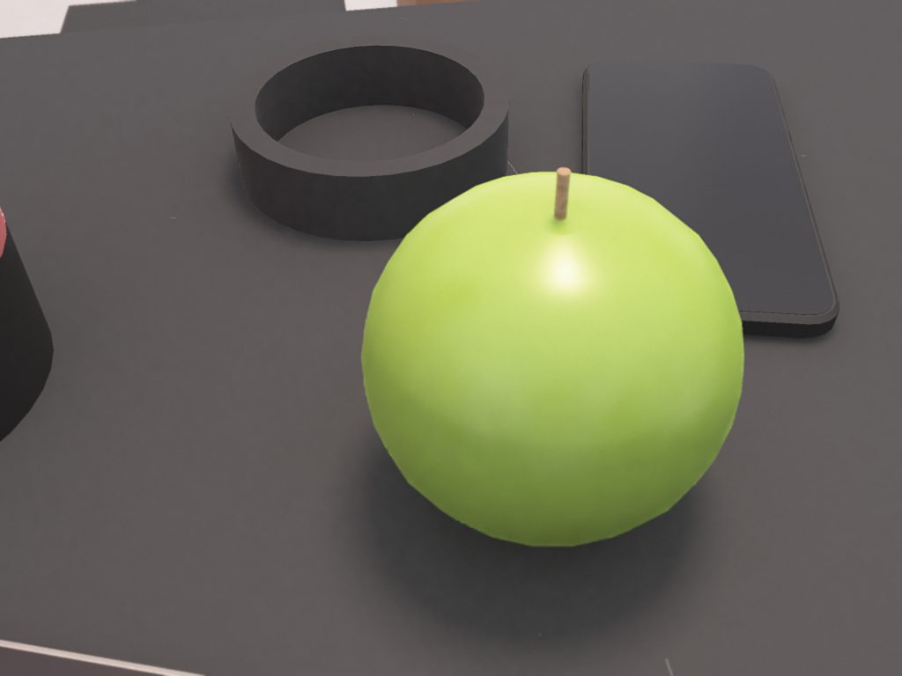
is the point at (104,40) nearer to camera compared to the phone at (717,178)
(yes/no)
No

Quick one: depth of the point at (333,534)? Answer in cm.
22.0 centimetres

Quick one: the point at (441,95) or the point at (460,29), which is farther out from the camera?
The point at (460,29)

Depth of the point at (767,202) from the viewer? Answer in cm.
29.9 centimetres

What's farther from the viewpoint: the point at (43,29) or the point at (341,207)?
The point at (43,29)

